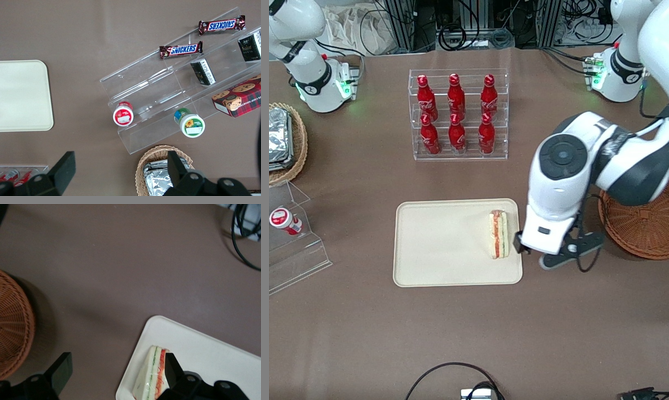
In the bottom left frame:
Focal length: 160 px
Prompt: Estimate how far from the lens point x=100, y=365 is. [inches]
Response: 16.8 inches

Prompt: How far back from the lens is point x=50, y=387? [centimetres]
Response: 9.3 centimetres

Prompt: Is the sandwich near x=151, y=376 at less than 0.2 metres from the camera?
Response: nope

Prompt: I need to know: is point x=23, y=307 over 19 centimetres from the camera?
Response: yep

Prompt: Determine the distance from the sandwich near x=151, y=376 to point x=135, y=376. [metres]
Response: 0.074 metres

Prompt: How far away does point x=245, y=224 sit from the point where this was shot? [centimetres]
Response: 39.7 centimetres

